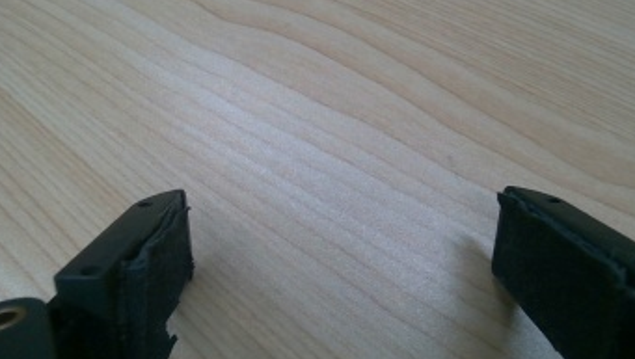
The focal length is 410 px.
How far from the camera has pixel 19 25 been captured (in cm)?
15.0

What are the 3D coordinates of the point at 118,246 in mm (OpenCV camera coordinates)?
(-33, 11, 65)

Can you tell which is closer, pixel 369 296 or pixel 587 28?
pixel 369 296

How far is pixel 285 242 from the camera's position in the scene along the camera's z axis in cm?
11.3

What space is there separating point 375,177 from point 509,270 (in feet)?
0.15

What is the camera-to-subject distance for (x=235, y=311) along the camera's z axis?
0.340 ft

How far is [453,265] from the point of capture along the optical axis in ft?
0.36

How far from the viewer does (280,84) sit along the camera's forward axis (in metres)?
0.14

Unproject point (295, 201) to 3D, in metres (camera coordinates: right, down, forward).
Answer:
(-0.007, 0.007, 0.119)

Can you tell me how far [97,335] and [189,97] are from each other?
0.303 feet

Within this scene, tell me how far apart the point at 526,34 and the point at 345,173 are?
91mm

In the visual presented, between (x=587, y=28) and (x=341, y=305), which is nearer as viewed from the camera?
(x=341, y=305)

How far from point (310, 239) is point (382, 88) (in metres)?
0.06

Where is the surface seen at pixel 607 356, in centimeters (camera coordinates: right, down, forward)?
(4.5, 2.7, 6.3)

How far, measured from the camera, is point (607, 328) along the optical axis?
0.204 feet

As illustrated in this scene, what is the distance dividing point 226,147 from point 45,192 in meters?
0.06

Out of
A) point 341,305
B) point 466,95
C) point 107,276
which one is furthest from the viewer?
point 466,95

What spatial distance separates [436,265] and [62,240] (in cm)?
10.4

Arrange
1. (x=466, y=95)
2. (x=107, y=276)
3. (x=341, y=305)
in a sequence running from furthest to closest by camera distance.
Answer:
(x=466, y=95)
(x=341, y=305)
(x=107, y=276)

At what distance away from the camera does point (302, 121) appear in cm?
13.2

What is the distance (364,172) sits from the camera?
0.12 metres

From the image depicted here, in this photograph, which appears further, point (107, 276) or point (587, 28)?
point (587, 28)

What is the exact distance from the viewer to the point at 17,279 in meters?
0.11
